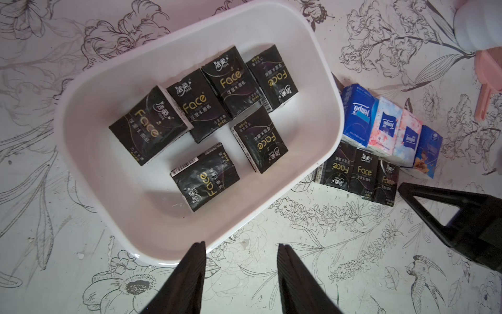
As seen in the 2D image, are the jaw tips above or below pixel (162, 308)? above
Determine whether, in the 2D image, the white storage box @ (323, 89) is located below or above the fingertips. above
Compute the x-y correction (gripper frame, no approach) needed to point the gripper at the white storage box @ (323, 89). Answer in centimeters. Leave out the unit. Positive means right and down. [9.1, -5.9]
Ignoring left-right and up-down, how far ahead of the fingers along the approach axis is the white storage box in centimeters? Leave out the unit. 14.4
